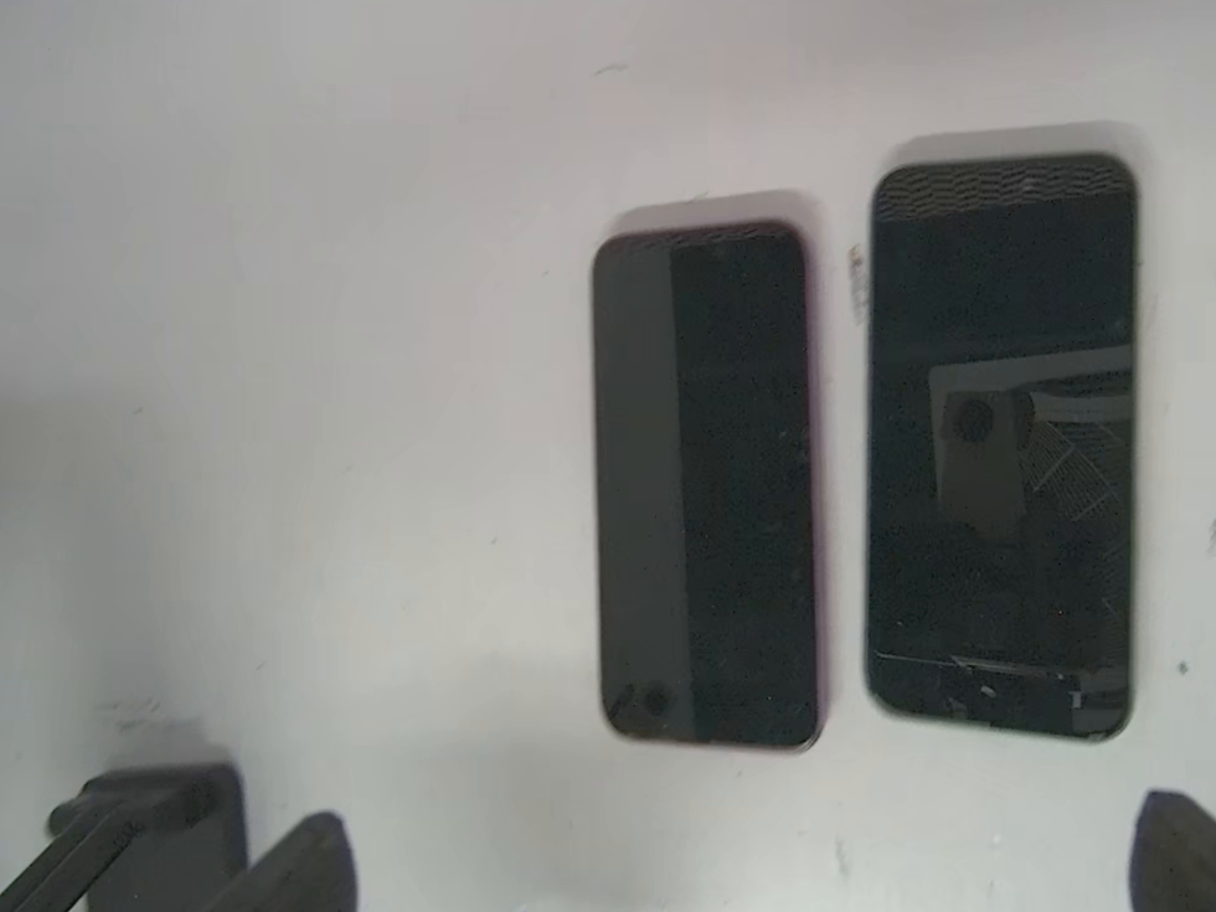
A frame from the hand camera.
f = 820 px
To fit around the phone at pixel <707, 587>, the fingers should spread 0.07 m.
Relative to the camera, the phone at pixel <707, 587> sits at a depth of 0.25 m.
